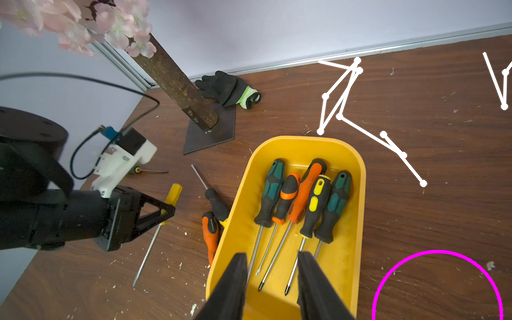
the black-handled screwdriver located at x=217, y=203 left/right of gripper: left
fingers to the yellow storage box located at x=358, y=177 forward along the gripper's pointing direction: 139 mm
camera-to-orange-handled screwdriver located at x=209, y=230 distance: 304 mm
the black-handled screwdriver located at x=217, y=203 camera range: 330 mm
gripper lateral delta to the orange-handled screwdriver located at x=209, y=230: 93 mm to the left
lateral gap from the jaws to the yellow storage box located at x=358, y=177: 122 mm to the right
